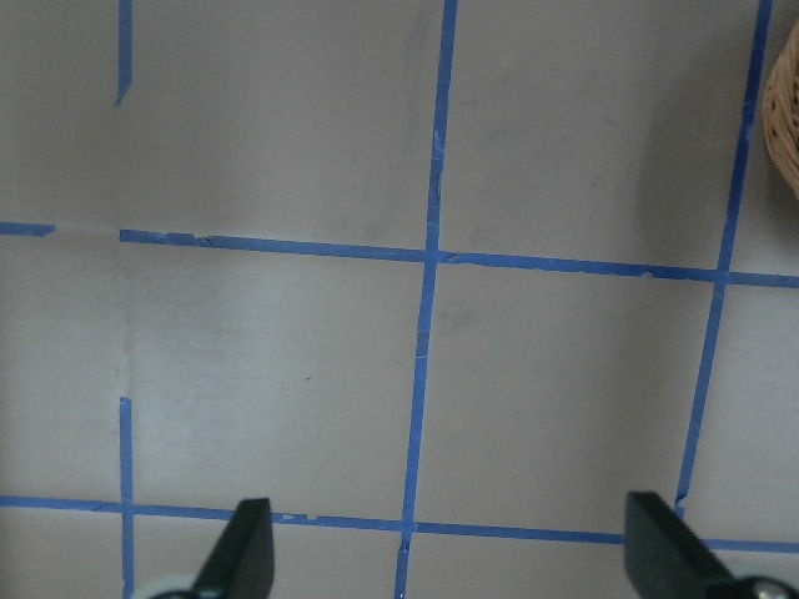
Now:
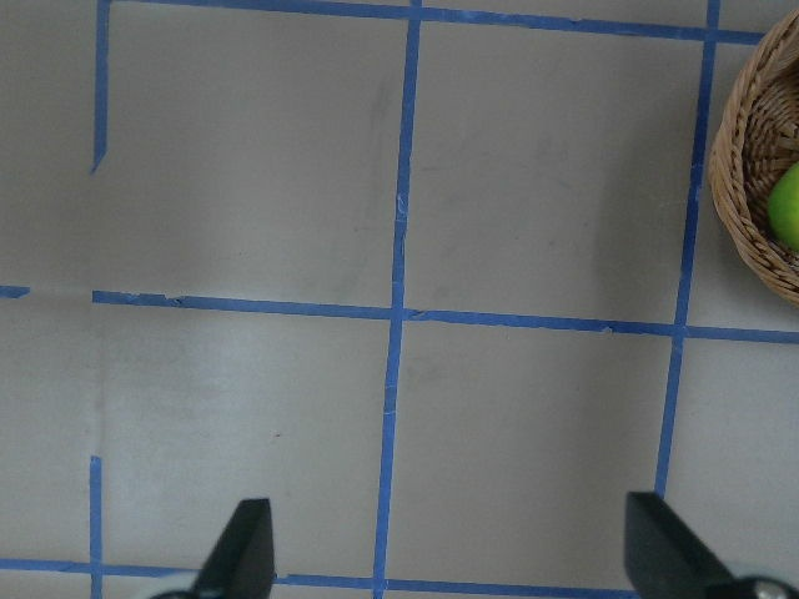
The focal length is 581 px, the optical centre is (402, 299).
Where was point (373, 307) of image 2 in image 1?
[407, 249]
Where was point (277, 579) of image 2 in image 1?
[307, 522]
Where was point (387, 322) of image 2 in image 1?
[421, 265]
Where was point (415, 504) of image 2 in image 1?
[445, 449]
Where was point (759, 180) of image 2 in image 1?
out of view
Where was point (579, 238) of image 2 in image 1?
[623, 179]
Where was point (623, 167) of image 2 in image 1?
[672, 104]
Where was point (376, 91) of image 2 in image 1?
[413, 19]
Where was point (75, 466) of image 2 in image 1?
[105, 406]
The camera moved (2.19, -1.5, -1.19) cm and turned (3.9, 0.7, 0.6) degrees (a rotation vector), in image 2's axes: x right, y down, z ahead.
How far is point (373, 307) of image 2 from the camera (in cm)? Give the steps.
Match in image 1: (407, 249)
Lens distortion: small
Without the rotation = (407, 249) rotated by (-3.9, -0.7, -0.6) degrees = (400, 289)
Parallax in x = 400 - 373 = 27 px
Pixels from centre = 400 - 402 = -2 px
Depth = (focal length · move right - pixels from centre · move ahead) / parallax = (581 · 2.19 - (-2) · (-1.19)) / 27 = (1272.39 - 2.38) / 27 = 1270.01 / 27 = 47.0 cm
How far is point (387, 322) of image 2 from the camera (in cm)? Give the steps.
Match in image 1: (421, 265)
Lens distortion: small
Without the rotation = (421, 265) rotated by (-3.9, -0.7, -0.6) degrees = (414, 304)
Parallax in x = 414 - 387 = 27 px
Pixels from centre = 414 - 402 = 12 px
Depth = (focal length · move right - pixels from centre · move ahead) / parallax = (581 · 2.19 - 12 · (-1.19)) / 27 = (1272.39 - (-14.28)) / 27 = 1286.67 / 27 = 47.7 cm
